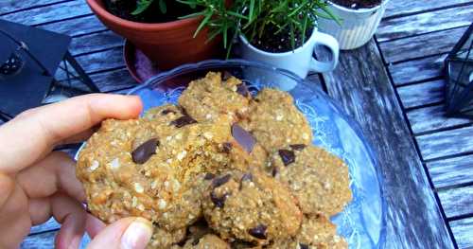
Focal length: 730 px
Looking at this picture, how long is the white ceramic mug @ [296, 56] in centimeters?
=> 11.5 cm
